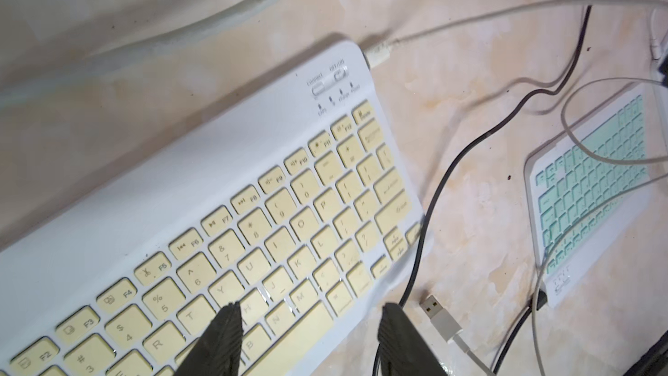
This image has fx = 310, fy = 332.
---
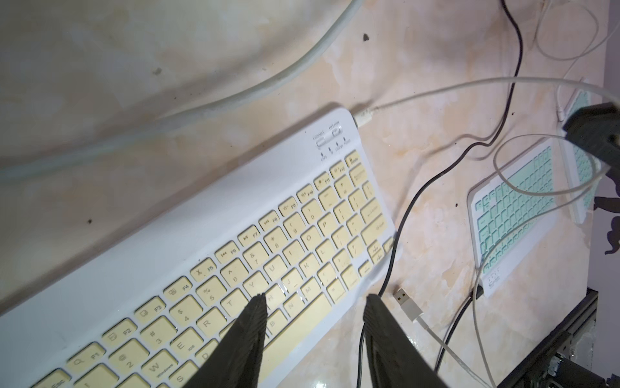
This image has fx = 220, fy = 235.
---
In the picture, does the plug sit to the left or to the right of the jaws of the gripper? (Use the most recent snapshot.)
Right

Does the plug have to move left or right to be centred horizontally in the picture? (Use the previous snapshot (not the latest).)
Left

